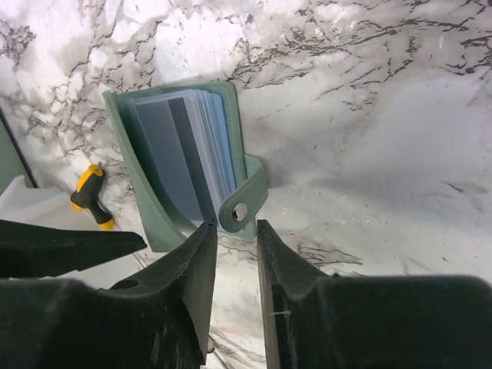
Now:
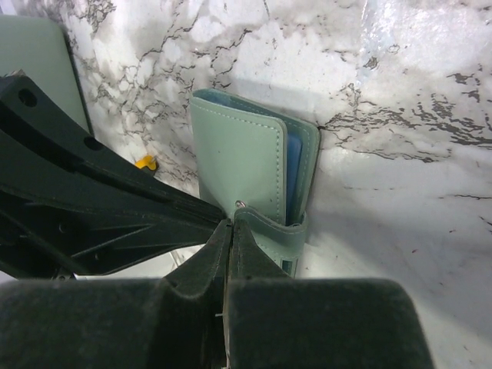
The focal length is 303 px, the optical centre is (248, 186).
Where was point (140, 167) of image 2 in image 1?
[85, 180]
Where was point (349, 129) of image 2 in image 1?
[248, 72]
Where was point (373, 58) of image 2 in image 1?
[250, 15]
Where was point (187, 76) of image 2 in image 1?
[117, 76]
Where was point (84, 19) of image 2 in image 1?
[3, 55]
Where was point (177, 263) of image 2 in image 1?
[142, 263]
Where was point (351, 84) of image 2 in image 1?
[241, 38]
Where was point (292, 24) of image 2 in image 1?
[190, 7]
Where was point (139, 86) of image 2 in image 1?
[72, 101]
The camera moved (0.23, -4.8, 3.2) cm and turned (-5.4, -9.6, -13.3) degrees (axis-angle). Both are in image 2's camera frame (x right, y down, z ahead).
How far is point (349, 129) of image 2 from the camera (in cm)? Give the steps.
In image 1: (248, 72)
Lens distortion: small
Corrected for the turn = (248, 72) rotated by (5.4, 9.6, 13.3) degrees = (332, 45)
Shift in y = 45 - 129 = -84 px
Pixels from centre = 45 - 186 = -141 px
Depth = (focal length · move down - pixels from centre · move ahead) / shift = (303 · (-4.8) - (-141) · 3.2) / (-84) = (-1454.4 - (-451.2)) / (-84) = -1003.2 / (-84) = 11.9 cm
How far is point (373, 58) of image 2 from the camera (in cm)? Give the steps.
In image 1: (250, 15)
Lens distortion: small
Corrected for the turn = (250, 15) rotated by (5.4, 9.6, 13.3) degrees = (349, -18)
Shift in y = -18 - 58 = -76 px
Pixels from centre = -18 - 186 = -204 px
Depth = (focal length · move down - pixels from centre · move ahead) / shift = (303 · (-4.8) - (-204) · 3.2) / (-76) = (-1454.4 - (-652.8)) / (-76) = -801.6 / (-76) = 10.5 cm
